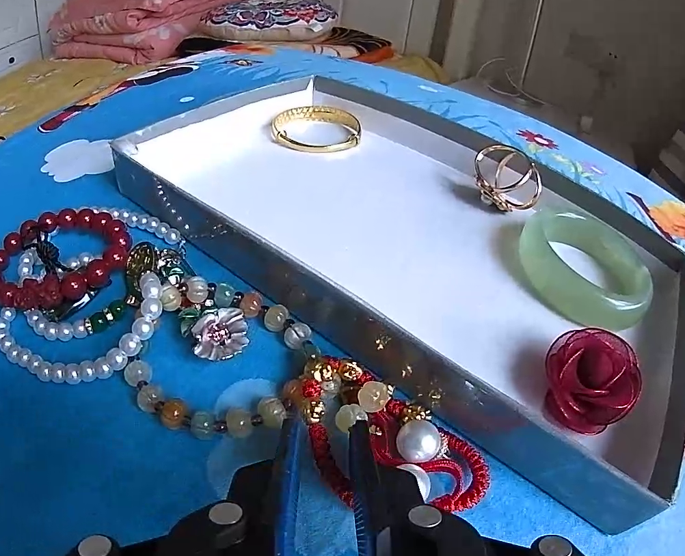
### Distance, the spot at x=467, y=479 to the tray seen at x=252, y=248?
About 10.8 cm

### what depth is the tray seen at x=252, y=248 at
About 15.1 cm

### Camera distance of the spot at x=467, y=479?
About 11.7 cm

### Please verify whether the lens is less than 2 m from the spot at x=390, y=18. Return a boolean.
True

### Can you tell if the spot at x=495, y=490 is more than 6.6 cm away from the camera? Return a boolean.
True

